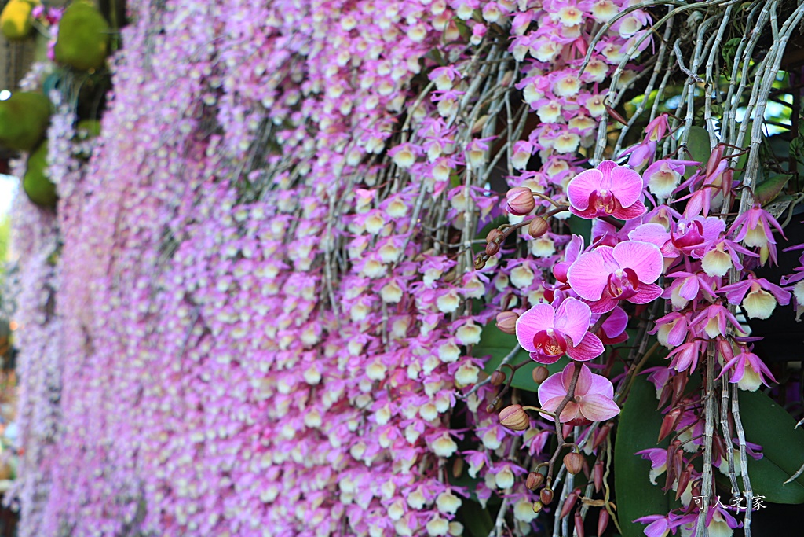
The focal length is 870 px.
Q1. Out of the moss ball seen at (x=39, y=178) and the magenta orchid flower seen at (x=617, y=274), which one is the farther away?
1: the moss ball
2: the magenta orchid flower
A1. 1

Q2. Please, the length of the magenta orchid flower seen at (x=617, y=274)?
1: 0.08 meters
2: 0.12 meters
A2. 1

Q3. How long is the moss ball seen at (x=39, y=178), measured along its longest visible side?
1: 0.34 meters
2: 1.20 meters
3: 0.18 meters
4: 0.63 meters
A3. 3

